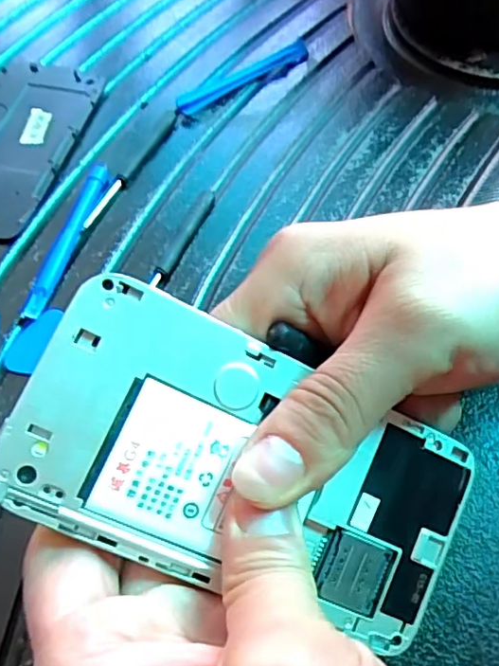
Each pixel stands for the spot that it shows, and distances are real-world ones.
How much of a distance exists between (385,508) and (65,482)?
0.270 ft

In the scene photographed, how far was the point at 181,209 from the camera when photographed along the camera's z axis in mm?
277

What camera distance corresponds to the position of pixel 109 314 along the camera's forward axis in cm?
14.6

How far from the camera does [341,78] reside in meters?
0.32

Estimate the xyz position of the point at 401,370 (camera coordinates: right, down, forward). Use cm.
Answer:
(3.6, 0.9, 13.5)

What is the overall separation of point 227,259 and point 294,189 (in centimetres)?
5.0

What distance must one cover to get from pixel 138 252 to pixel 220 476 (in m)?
0.15

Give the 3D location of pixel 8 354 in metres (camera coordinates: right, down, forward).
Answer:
(-0.095, 0.009, 0.241)

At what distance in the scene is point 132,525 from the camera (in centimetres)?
14.1

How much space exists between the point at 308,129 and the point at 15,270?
0.511 feet

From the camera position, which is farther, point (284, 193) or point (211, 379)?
point (284, 193)

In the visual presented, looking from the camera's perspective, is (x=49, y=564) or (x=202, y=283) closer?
(x=49, y=564)

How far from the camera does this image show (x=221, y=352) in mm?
151

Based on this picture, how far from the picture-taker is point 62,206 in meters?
0.28

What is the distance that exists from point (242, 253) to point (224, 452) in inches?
5.21

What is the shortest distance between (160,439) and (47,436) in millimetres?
26

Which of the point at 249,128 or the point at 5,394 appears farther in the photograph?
the point at 249,128

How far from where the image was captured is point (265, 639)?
4.01 inches

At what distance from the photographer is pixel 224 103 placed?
318 millimetres

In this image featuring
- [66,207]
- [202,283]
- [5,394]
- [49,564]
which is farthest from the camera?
[66,207]

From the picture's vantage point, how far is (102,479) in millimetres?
141

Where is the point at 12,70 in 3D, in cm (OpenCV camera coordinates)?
(-12.7, -14.0, 33.5)

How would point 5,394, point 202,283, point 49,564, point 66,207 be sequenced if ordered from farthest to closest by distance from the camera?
1. point 66,207
2. point 202,283
3. point 5,394
4. point 49,564
